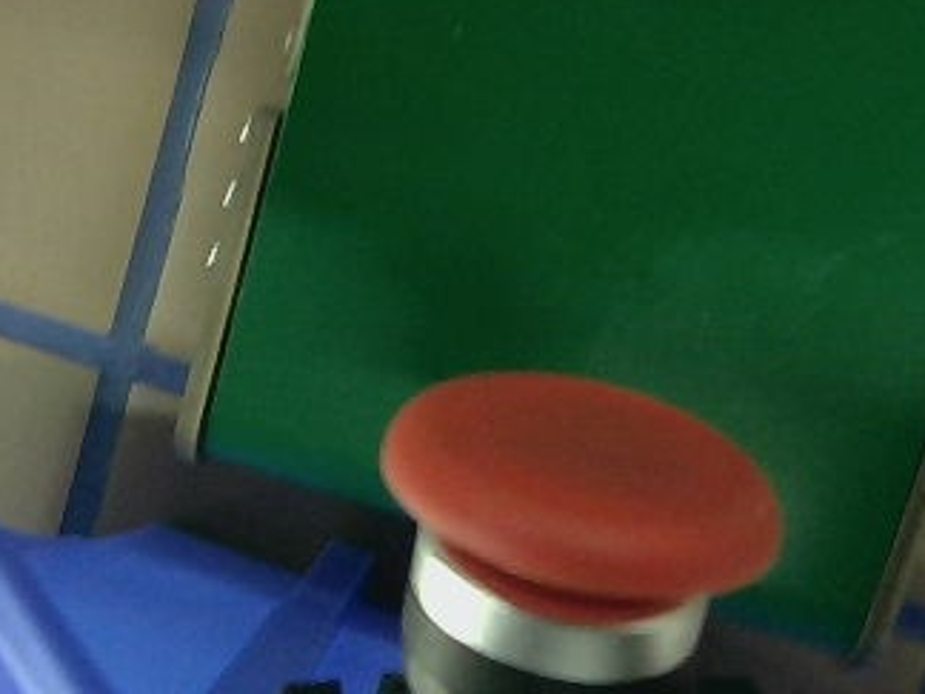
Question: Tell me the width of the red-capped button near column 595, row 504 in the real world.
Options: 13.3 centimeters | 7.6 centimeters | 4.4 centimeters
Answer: 4.4 centimeters

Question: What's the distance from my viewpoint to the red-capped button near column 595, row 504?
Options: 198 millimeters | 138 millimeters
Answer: 138 millimeters

